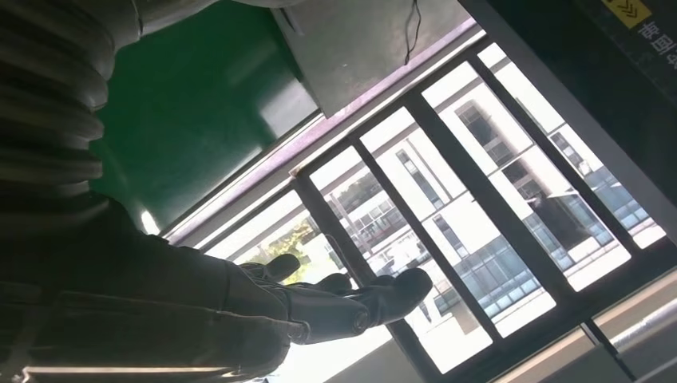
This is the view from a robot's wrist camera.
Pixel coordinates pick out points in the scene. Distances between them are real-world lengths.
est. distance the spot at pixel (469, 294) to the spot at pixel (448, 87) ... 3.7 ft
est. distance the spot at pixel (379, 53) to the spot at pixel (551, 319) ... 5.4 ft
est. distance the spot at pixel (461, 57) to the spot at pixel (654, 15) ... 6.0 ft
